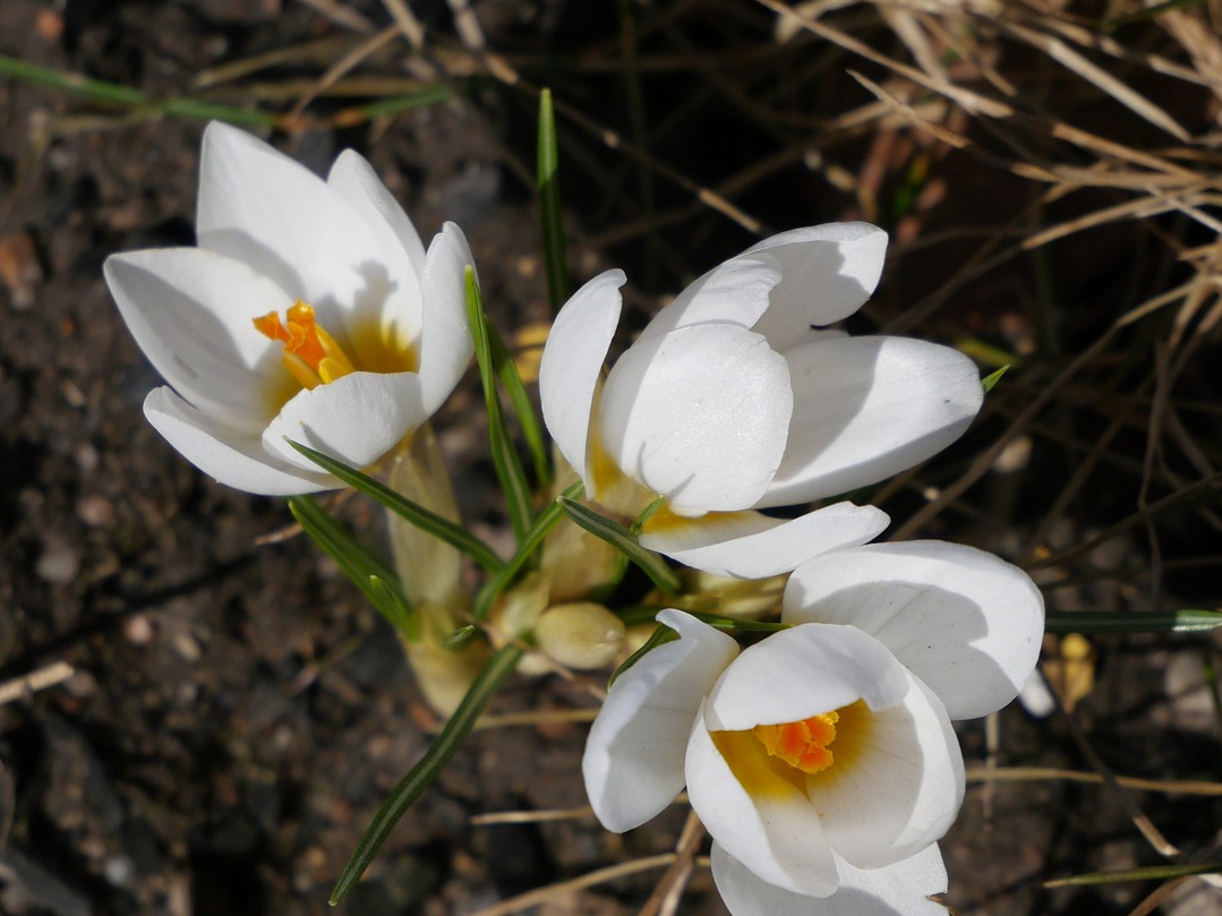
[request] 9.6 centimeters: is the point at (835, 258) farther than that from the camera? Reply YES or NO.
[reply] YES
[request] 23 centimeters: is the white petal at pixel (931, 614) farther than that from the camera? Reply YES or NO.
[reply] NO
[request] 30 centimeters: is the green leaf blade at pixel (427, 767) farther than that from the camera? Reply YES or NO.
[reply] NO
